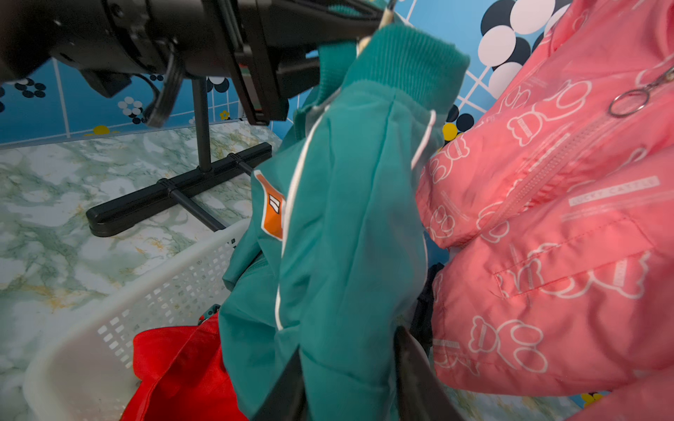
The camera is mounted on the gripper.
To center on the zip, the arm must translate right.
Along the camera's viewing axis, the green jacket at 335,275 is 8 cm out.
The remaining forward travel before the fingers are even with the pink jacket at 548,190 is 14 cm.
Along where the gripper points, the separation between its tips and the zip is 15 cm.
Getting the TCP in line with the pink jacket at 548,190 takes 19 cm to the right and 0 cm up.
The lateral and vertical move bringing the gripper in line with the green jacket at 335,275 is 1 cm to the left and 3 cm up.
